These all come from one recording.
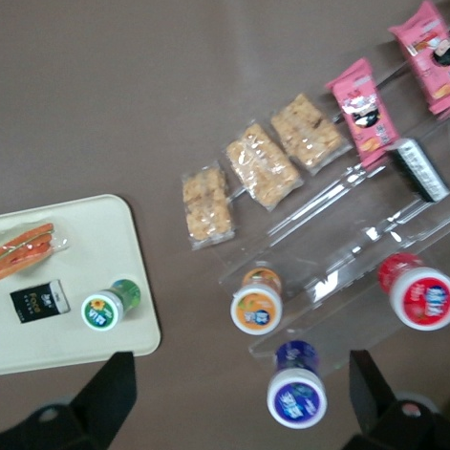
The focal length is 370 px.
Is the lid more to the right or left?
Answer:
Right
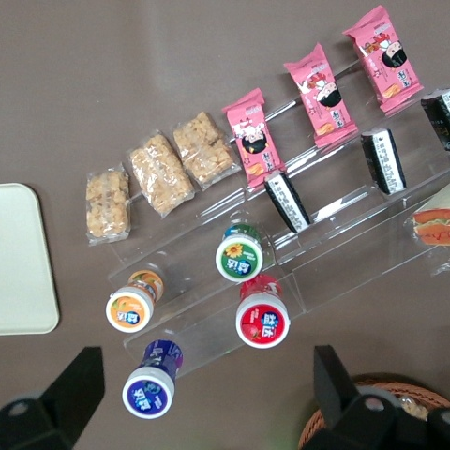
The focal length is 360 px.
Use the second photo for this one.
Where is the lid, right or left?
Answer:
Left
